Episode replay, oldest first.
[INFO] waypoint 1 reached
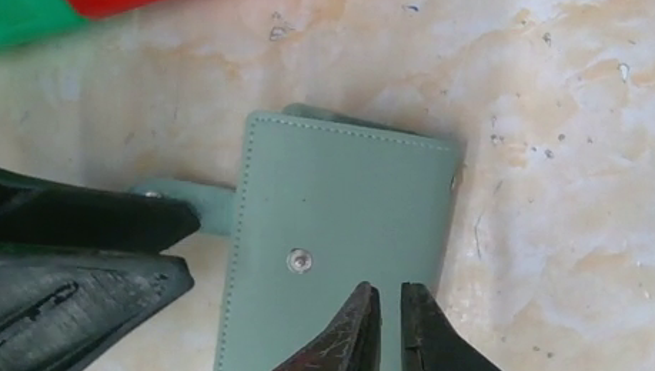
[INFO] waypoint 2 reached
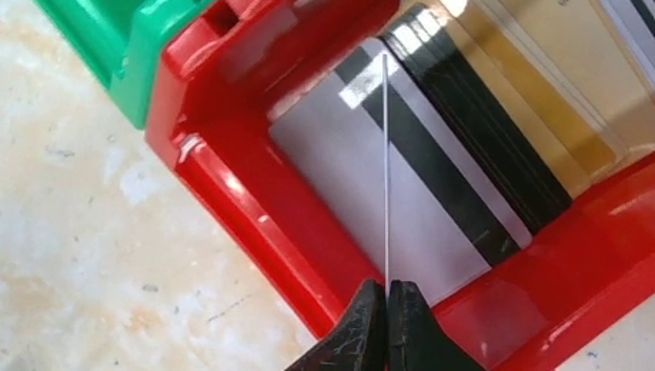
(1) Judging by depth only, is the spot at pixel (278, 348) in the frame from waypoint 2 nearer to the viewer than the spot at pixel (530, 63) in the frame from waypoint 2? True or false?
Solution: False
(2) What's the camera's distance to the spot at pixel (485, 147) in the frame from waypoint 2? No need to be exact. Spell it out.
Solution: Twenty centimetres
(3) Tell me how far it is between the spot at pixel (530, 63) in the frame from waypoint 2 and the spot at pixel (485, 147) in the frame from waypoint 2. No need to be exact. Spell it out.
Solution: Three centimetres
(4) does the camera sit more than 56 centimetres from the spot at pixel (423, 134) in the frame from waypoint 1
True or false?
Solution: False
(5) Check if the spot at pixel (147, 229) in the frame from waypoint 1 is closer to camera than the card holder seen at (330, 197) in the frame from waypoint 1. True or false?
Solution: False
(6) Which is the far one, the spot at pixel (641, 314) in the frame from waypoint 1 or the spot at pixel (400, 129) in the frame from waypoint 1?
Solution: The spot at pixel (400, 129) in the frame from waypoint 1
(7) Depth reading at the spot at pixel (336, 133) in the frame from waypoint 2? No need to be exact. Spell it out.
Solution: Twenty-one centimetres
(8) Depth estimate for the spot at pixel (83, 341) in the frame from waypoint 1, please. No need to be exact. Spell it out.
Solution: Twenty-one centimetres
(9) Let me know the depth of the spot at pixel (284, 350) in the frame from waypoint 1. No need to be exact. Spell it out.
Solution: Twenty-three centimetres
